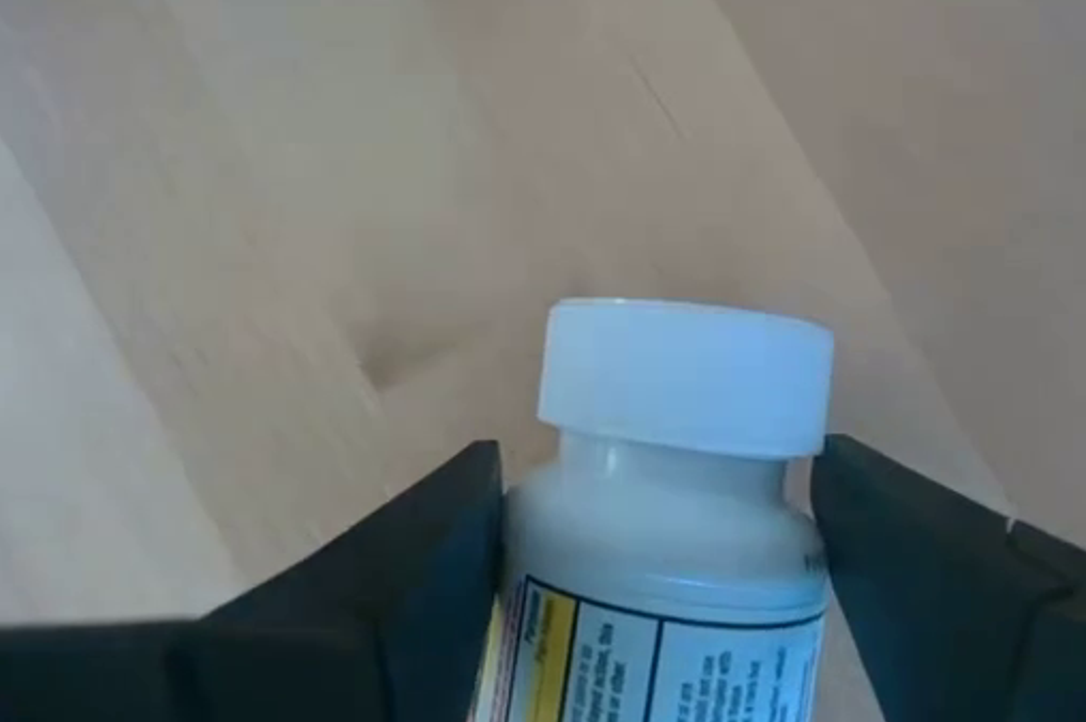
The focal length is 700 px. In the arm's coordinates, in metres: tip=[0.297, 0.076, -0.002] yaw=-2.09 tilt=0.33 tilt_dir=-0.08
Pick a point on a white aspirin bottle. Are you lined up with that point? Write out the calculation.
White aspirin bottle: pixel (670, 509)
Where the gripper would land: (659, 475)
Offset right in the image ≈ 0.003 m
Offset up in the image ≈ 0.001 m
Image right, in the arm's axes = (cos(yaw), sin(yaw)) = (cos(-2.09), sin(-2.09)) = (-0.496, -0.868)
Image up, in the arm's axes = (-sin(yaw), cos(yaw)) = (0.868, -0.496)
Move = offset right * image right + offset up * image up = 0.003 * (-0.496, -0.868) + 0.001 * (0.868, -0.496) = (-0.001, -0.003) m
Goal = tip + move = (0.297, 0.076) + (-0.001, -0.003) = (0.296, 0.073) m
Length of the move = sqrt((-0.001)^2 + (-0.003)^2) = 0.003 m
Lined up (within 0.02 m)? 0.003 < 0.02, so yes
